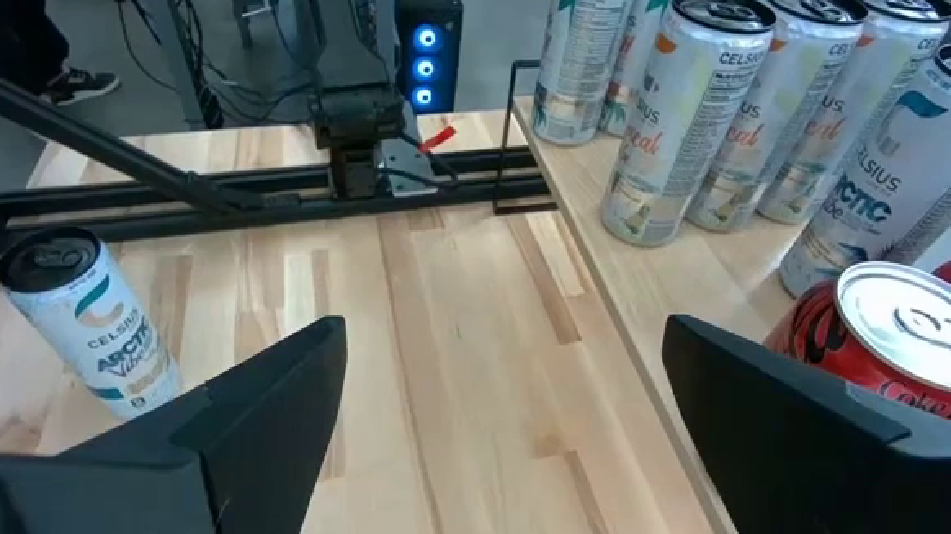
[request] If the Arctic Vibe can at (716, 33) switched sides relative to the gripper, would it end up on the camera's right?
[reply] No
[request] Reading the picture downward from its upper edge, which comes last, the Arctic Vibe can at (716, 33) or the red cola can at (886, 327)?
[reply] The red cola can
[request] If this photo were converted to a disparity image with closer points shown lighter, which would be lighter, the red cola can at (886, 327) or the Arctic Vibe can at (716, 33)?
[reply] The red cola can
[request] If we keep only the pixel columns to the right of the white can at (919, 173)'s center, is the Arctic Vibe can at (716, 33)'s center kept?
[reply] No
[request] For the red cola can at (886, 327) and the white can at (919, 173) to be equally far from the camera by moving only the white can at (919, 173), should the white can at (919, 173) go away from the camera or toward the camera?
[reply] Toward the camera
[request] Scanning this photo from bottom to top, which do you reach first, the red cola can at (886, 327) or the Arctic Vibe can at (716, 33)?
[reply] The red cola can
